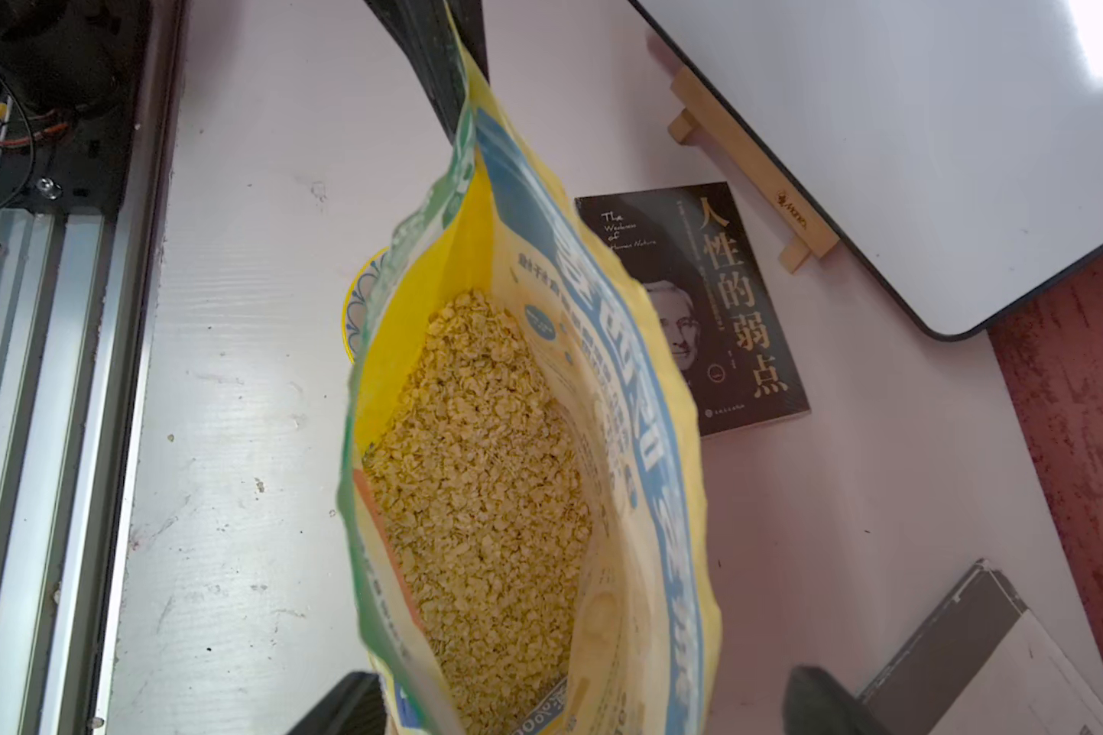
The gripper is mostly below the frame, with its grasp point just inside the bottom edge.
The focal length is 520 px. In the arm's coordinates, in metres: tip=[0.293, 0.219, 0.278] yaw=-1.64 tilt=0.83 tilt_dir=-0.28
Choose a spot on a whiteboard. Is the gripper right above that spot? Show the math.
Whiteboard: pixel (991, 109)
Where the gripper would land: (508, 645)
Offset right in the picture ≈ 0.304 m
Offset up in the picture ≈ 0.311 m
Picture right, in the arm's axes = (cos(yaw), sin(yaw)) = (cos(-1.64), sin(-1.64)) = (-0.069, -0.998)
Picture up, in the arm's axes = (-sin(yaw), cos(yaw)) = (0.998, -0.069)
Move = offset right × picture right + offset up × picture up = 0.304 × (-0.069, -0.998) + 0.311 × (0.998, -0.069) = (0.289, -0.325) m
Goal = tip + move = (0.293, 0.219) + (0.289, -0.325) = (0.582, -0.106) m
Length of the move = √(0.289² + (-0.325)²) = 0.435 m
Lined up (within 0.02 m)? 0.435 ≥ 0.02, so no
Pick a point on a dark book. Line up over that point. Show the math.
Dark book: pixel (675, 237)
Where the gripper would land: (508, 645)
Offset right in the picture ≈ 0.136 m
Offset up in the picture ≈ 0.294 m
Picture right, in the arm's axes = (cos(yaw), sin(yaw)) = (cos(-1.64), sin(-1.64)) = (-0.069, -0.998)
Picture up, in the arm's axes = (-sin(yaw), cos(yaw)) = (0.998, -0.069)
Move = offset right × picture right + offset up × picture up = 0.136 × (-0.069, -0.998) + 0.294 × (0.998, -0.069) = (0.284, -0.156) m
Goal = tip + move = (0.293, 0.219) + (0.284, -0.156) = (0.577, 0.063) m
Length of the move = √(0.284² + (-0.156)²) = 0.324 m
Lined up before the move (within 0.02 m)? 0.324 ≥ 0.02, so no
